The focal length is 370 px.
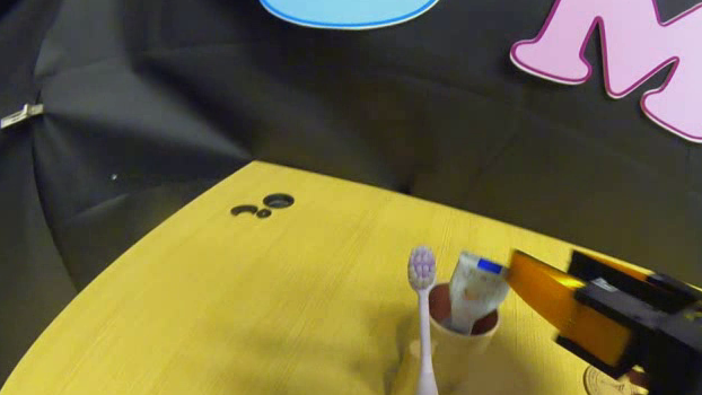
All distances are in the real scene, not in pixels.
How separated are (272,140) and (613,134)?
0.573 metres

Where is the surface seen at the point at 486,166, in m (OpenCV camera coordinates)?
(0.216, -0.064, 0.560)

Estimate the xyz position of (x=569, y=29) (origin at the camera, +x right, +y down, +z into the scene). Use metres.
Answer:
(0.261, -0.281, 0.377)

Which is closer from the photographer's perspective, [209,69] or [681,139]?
[681,139]

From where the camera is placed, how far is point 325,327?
369mm

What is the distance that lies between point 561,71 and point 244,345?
0.550 metres

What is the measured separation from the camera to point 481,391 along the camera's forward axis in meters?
0.300

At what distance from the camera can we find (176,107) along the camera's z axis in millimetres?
637

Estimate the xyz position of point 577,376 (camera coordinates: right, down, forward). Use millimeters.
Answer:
(266, 232, 316)

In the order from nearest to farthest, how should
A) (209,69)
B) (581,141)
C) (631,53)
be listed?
(631,53) < (581,141) < (209,69)

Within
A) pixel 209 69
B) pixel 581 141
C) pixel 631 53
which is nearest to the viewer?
pixel 631 53

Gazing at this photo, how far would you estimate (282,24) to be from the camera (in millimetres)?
516

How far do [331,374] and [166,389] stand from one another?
0.560 ft

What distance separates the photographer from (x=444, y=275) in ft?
1.563

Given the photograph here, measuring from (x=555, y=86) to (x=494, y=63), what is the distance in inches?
3.63

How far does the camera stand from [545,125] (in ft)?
1.564

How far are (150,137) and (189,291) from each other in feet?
1.389

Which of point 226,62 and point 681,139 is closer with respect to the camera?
point 681,139

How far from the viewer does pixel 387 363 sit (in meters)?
0.328

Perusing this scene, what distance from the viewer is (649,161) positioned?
427 mm

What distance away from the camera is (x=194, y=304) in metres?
0.382

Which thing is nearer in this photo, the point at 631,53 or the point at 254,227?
the point at 631,53

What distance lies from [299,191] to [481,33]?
420 millimetres
